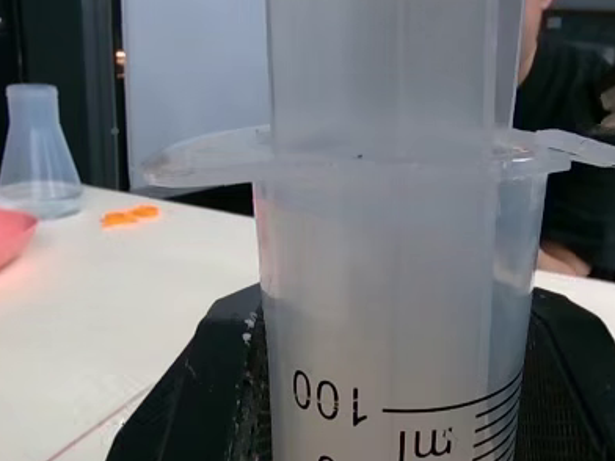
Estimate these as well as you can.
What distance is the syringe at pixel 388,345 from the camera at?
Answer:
approx. 7.0 centimetres
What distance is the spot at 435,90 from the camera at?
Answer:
approx. 6.7 centimetres
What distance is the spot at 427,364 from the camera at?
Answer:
approx. 7.0 centimetres
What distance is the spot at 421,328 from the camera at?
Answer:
approx. 6.9 centimetres
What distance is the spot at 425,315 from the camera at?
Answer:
approx. 6.9 centimetres
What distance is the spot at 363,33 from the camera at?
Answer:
approx. 6.6 centimetres
